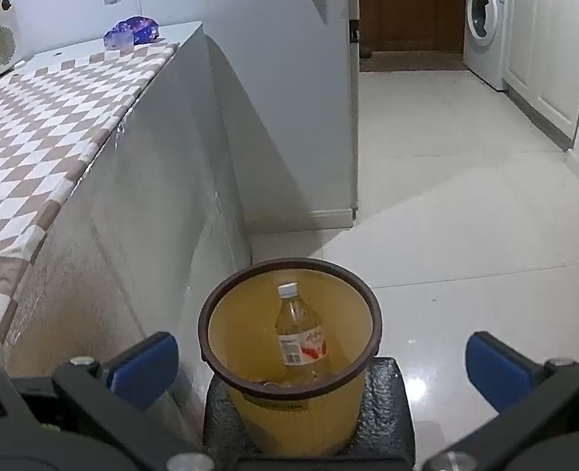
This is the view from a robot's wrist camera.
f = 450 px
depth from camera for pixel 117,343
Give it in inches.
20.7 in, roughly.

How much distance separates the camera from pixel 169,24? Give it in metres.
About 1.156 m from the camera.

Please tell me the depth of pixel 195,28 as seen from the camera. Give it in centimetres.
Estimated at 104.4 cm.

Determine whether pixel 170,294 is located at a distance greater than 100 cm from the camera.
No.

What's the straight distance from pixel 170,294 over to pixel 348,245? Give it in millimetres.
About 856 mm.

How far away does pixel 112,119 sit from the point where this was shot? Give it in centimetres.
Roughly 55.4 cm from the viewpoint.

